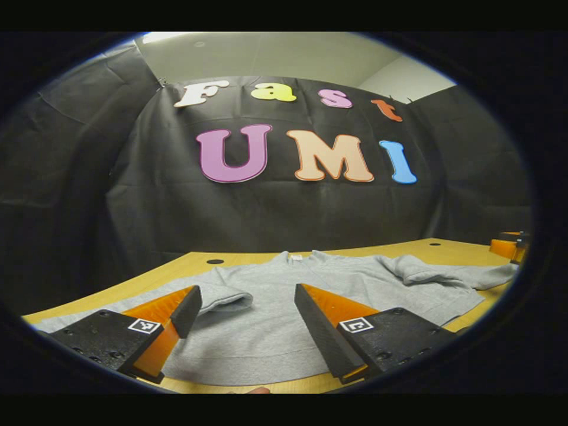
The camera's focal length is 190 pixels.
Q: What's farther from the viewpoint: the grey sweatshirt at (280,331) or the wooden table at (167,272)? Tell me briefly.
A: The more distant is the wooden table.
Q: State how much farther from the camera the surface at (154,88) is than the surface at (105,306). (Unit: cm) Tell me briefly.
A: It's 47.8 centimetres farther away.
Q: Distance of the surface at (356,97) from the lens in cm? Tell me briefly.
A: 83.3 centimetres, roughly.
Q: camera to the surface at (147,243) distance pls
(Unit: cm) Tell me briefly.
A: Roughly 60.9 centimetres.
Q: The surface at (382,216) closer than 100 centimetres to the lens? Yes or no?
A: Yes.
